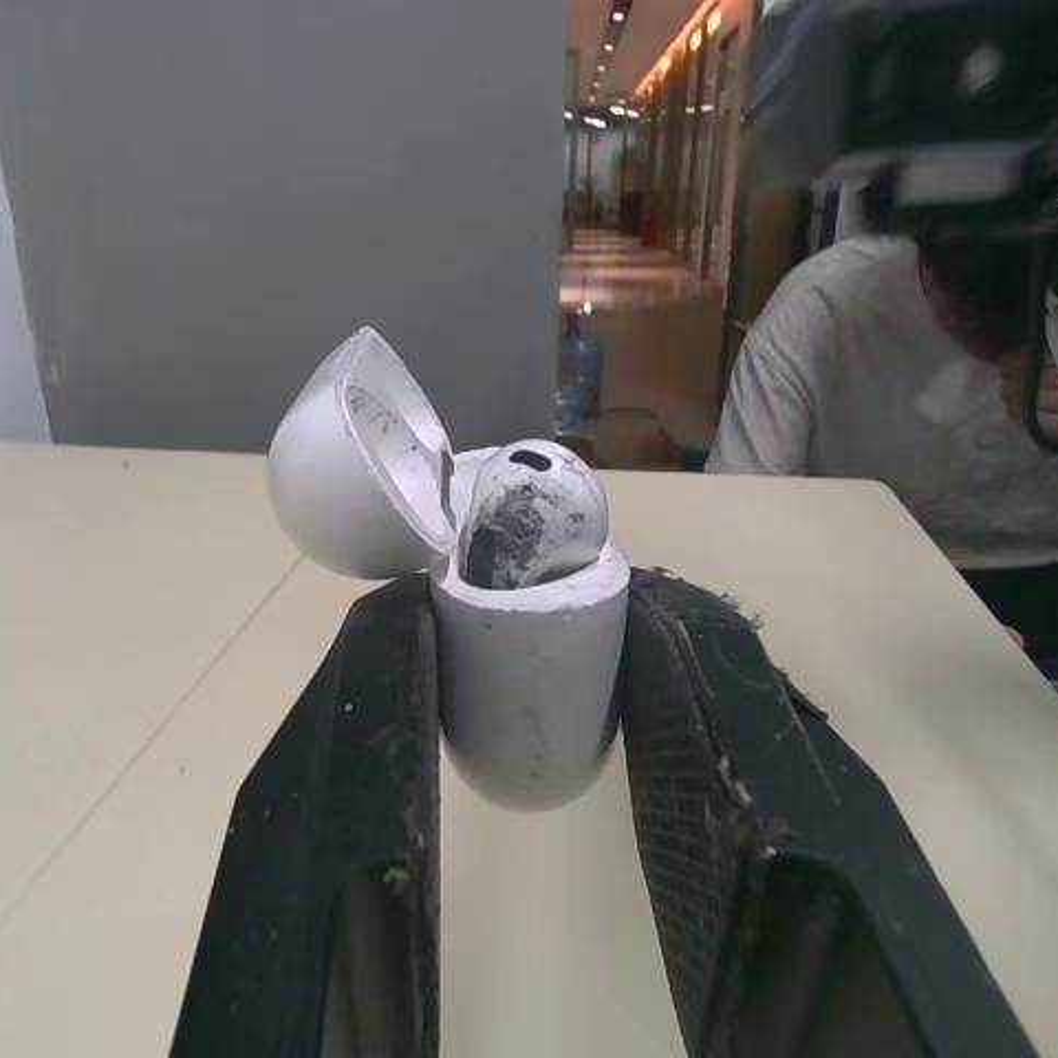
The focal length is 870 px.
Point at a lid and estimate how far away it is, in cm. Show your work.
Position in the image: (360, 450)
Endpoints: (306, 386), (420, 567)
Apparent span = √((420 - 306)² + (567 - 386)²) = 214 px
Actual span ≈ 2.2 cm
Depth = focal length · actual span / apparent span = 870 · 2.2 / 214 = 8.9 cm
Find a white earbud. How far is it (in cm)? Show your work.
Position in the image: (536, 527)
Endpoints: (470, 515), (607, 515)
Apparent span = 607 - 470 = 137 px
Actual span ≈ 1.4 cm
Depth = focal length · actual span / apparent span = 870 · 1.4 / 137 = 8.9 cm
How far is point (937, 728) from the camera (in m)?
0.357
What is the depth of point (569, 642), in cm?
7.9
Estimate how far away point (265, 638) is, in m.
0.436
